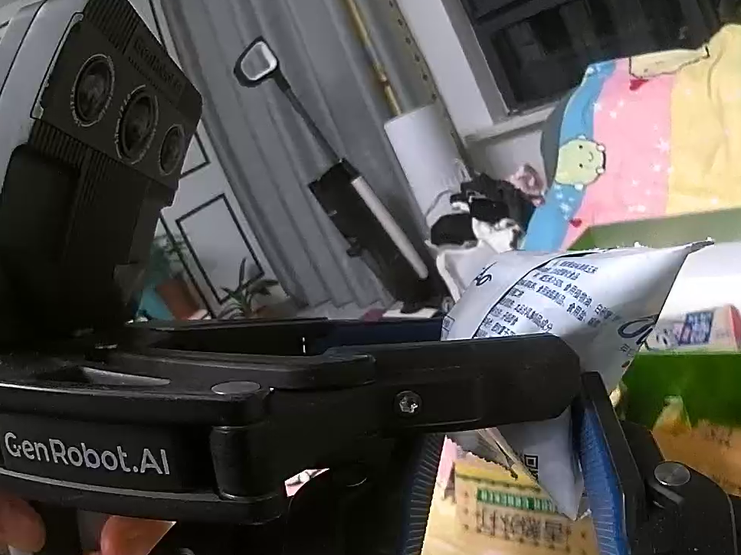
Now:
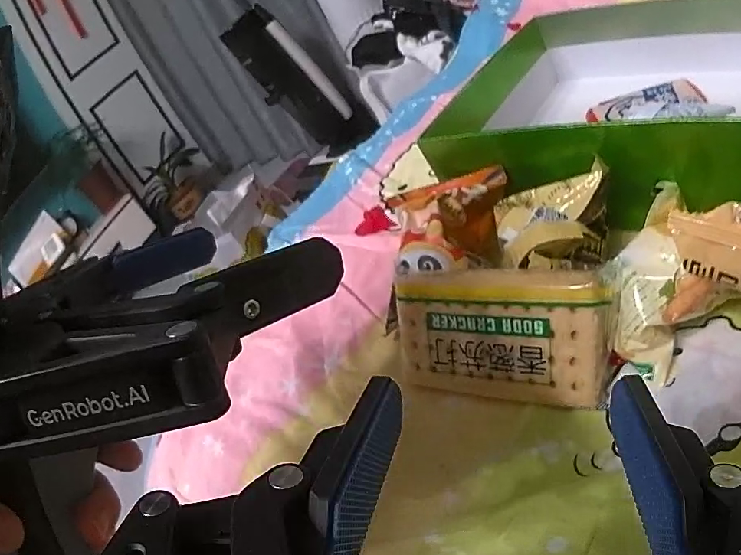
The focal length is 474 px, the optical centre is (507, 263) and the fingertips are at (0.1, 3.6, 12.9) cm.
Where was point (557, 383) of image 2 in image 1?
[571, 550]
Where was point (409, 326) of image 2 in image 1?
[463, 496]
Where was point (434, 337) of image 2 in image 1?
[481, 507]
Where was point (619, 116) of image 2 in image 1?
[654, 342]
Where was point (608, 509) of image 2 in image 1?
out of view
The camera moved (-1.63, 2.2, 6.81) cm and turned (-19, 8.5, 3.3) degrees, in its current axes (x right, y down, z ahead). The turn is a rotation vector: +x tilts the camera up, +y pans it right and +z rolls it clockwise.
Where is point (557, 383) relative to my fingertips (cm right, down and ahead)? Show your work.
Match in image 1: (571, 550)
Lens distortion: too large to triangulate
Depth ≈ 19.6 cm
Right of the camera = (x − centre x) × depth ÷ focal length = (557 − 507) × 19.6 ÷ 474 = 2.1 cm
Down from the camera = (y − centre y) × depth ÷ focal length = (383 − 263) × 19.6 ÷ 474 = 5.0 cm
From the fingertips = (right, down, depth) − fingertips = (2.1, 5.0, 19.6) − (0.1, 3.6, 12.9) = (2.0, 1.4, 6.7) cm
Between the fingers? no
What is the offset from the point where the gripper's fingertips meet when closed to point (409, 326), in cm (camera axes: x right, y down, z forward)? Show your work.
Match in image 1: (463, 496)
Lens distortion: too large to triangulate
Depth ≈ 22.7 cm
Right of the camera = (x − centre x) × depth ÷ focal length = (409 − 507) × 22.7 ÷ 474 = -4.7 cm
Down from the camera = (y − centre y) × depth ÷ focal length = (326 − 263) × 22.7 ÷ 474 = 3.0 cm
From the fingertips = (right, down, depth) − fingertips = (-4.7, 3.0, 22.7) − (0.1, 3.6, 12.9) = (-4.8, -0.6, 9.8) cm
Between the fingers? no
